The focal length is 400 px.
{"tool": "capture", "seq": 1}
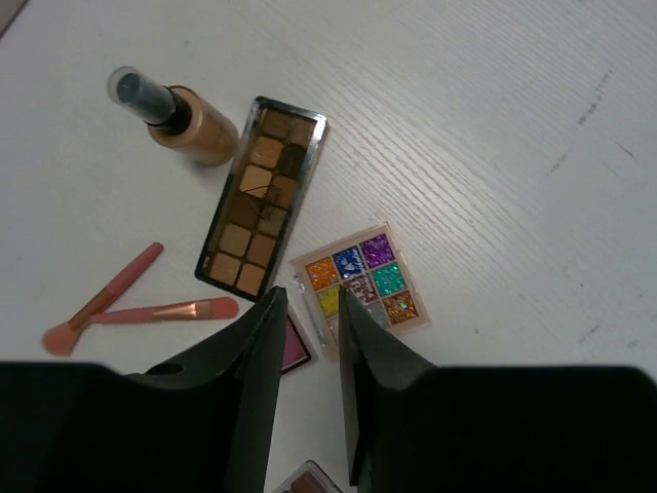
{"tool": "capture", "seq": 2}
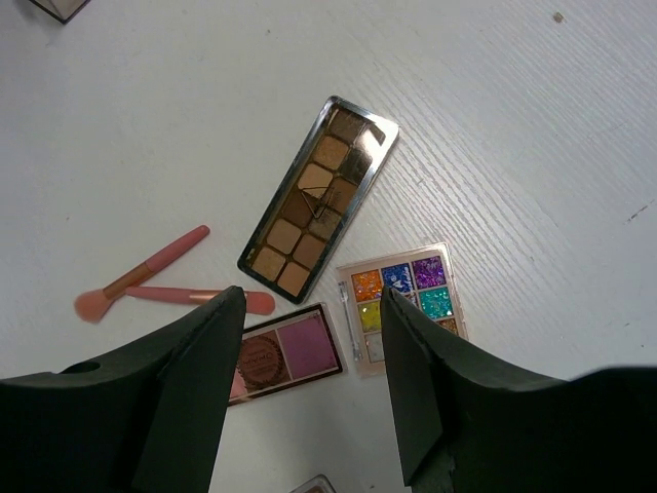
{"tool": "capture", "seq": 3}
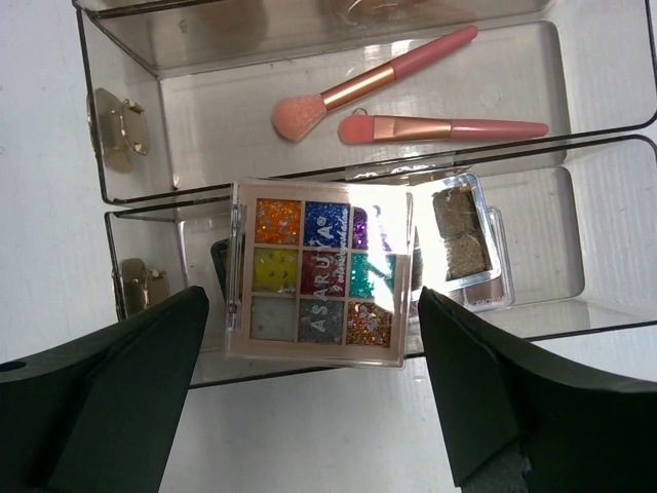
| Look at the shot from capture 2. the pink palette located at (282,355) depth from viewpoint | 0.262 m |
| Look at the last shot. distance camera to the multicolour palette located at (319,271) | 0.159 m |
